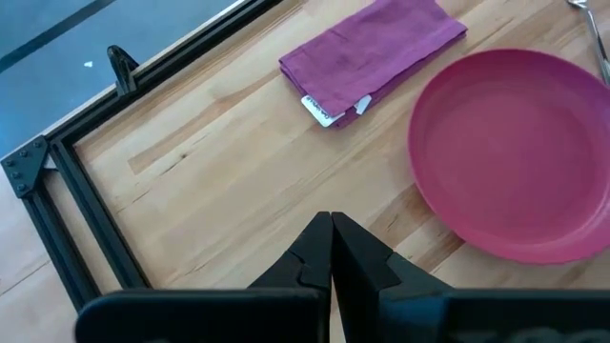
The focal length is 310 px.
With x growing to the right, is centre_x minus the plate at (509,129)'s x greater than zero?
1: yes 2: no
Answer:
2
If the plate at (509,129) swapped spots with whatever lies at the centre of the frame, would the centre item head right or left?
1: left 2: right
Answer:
2
